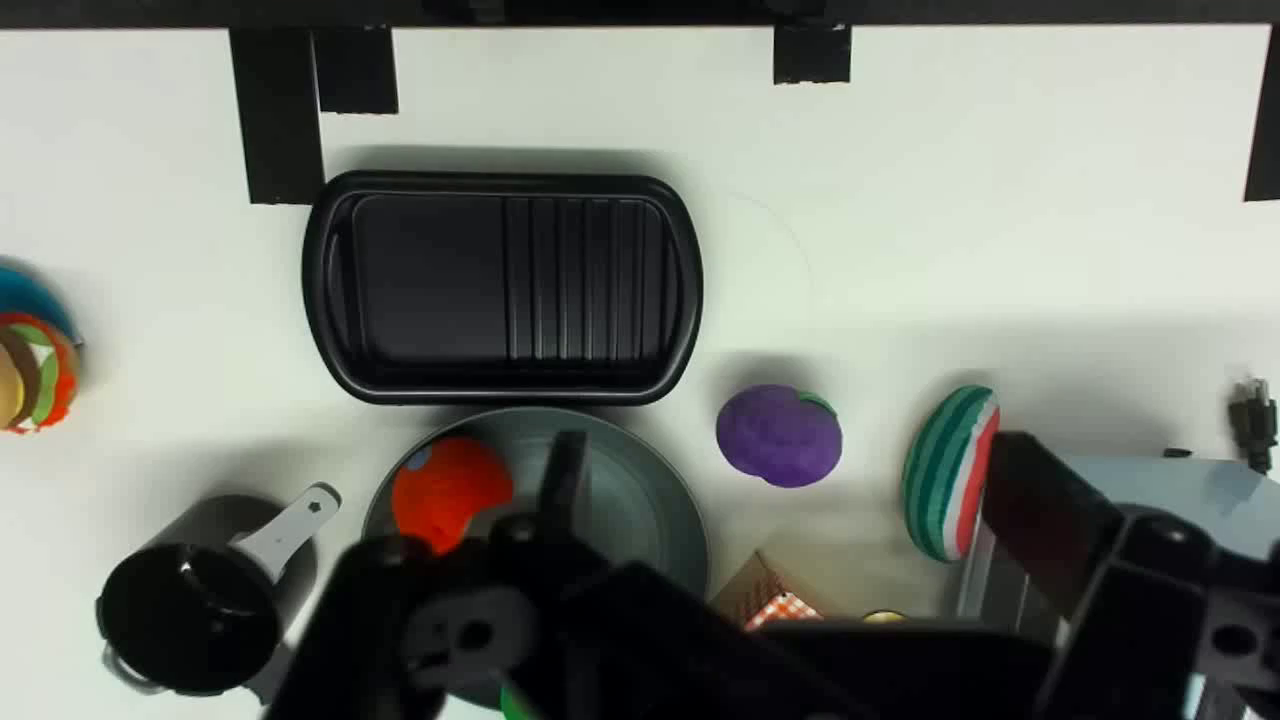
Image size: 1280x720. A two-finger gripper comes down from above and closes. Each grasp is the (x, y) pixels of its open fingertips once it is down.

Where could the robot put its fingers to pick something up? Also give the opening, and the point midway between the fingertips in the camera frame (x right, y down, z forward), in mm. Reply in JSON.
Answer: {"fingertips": [[771, 488], [779, 375]], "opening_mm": 84, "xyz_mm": [91, 50, 507]}

